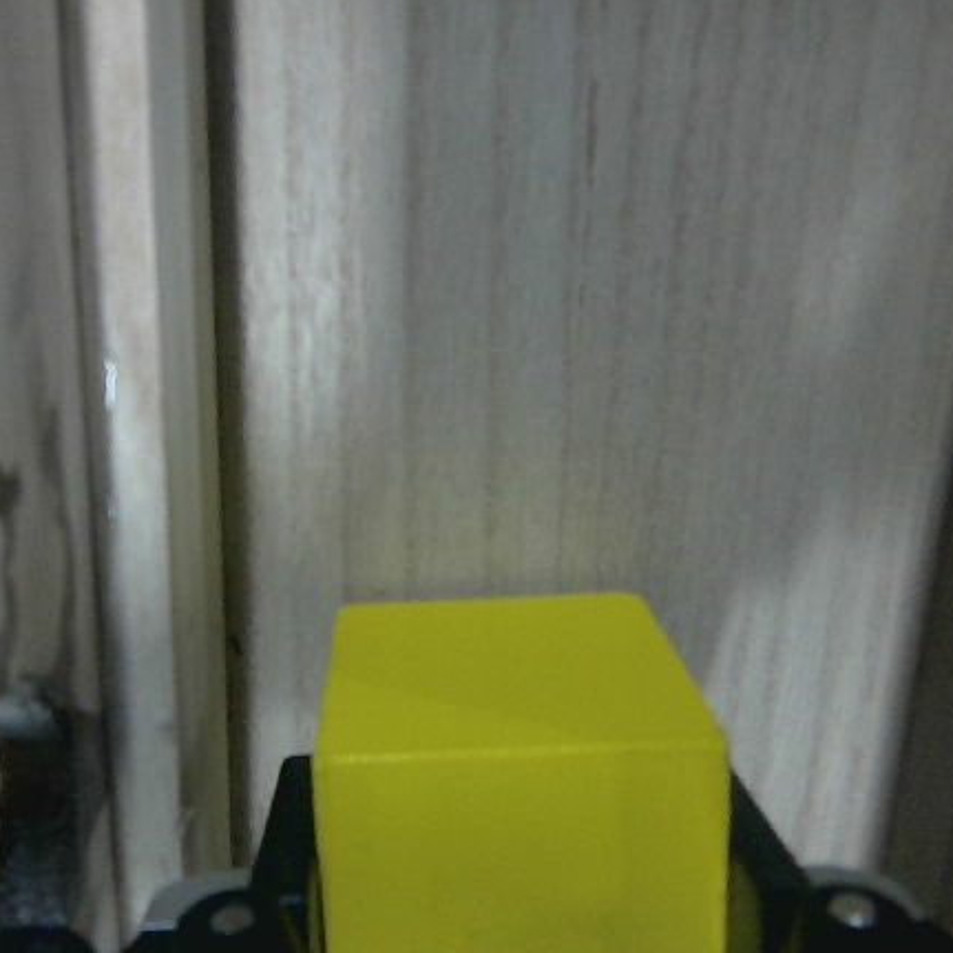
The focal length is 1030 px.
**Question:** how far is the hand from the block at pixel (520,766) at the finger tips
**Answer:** 1.7 inches.

